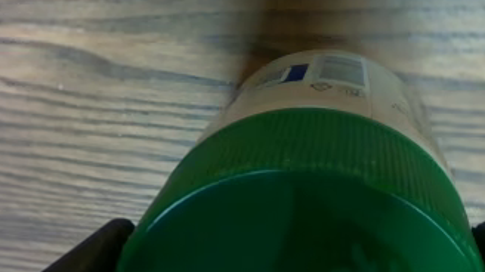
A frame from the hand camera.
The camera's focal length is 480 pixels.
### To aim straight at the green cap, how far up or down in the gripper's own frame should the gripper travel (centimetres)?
2.0 centimetres up

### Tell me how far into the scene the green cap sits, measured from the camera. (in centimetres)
6.9 centimetres

